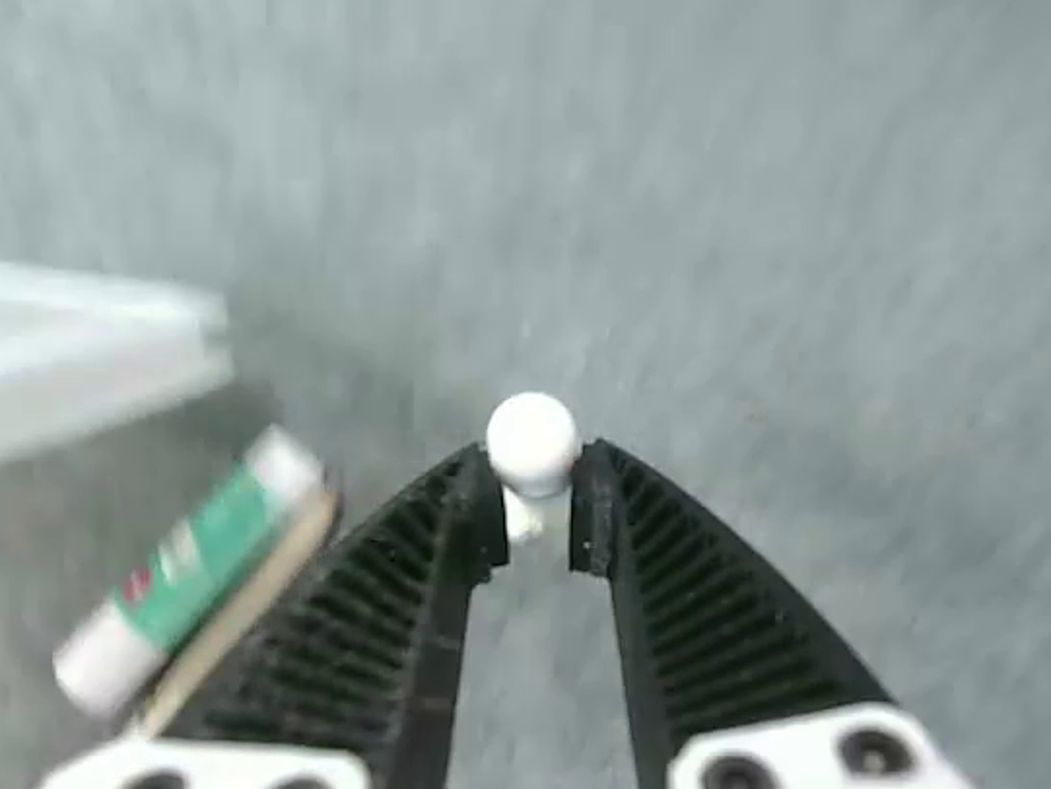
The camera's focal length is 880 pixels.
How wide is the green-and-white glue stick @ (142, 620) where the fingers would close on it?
Approximately 2.1 centimeters.

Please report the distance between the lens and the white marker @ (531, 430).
Approximately 12.9 centimeters.

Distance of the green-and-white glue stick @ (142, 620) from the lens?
Approximately 22.9 centimeters.

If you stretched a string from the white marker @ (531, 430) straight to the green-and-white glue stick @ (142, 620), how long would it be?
Approximately 15.8 centimeters.

